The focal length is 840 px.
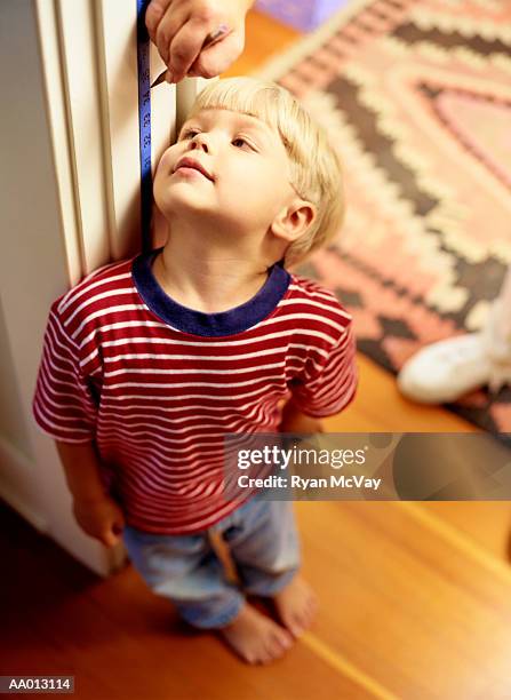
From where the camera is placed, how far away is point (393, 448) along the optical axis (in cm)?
108

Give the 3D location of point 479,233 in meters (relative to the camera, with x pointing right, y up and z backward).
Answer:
(0.44, 0.23, -1.66)

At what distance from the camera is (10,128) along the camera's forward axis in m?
0.69

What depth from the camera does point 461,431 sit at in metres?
1.43

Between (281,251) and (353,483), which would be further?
(353,483)

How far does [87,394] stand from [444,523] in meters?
0.73

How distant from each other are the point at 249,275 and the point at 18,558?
708 millimetres

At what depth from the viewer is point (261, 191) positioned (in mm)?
721

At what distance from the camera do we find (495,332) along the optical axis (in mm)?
1402

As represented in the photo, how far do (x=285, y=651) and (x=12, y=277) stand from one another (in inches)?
26.7

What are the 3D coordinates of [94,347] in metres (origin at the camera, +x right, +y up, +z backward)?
(-0.15, 0.00, -0.76)

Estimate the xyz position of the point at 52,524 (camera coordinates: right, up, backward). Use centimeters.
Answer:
(-31, -26, -126)

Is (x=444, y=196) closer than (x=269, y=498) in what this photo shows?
No

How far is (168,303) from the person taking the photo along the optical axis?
2.53ft

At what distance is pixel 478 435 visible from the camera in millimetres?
1397

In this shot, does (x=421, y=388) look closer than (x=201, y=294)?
No

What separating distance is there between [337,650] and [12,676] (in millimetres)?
457

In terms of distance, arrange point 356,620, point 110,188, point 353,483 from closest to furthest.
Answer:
point 110,188, point 353,483, point 356,620

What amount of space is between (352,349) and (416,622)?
0.54m

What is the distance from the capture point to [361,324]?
5.01 feet

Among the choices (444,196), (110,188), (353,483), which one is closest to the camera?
(110,188)

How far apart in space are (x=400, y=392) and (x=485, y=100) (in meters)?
0.79

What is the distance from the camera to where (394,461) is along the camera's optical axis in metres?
1.04
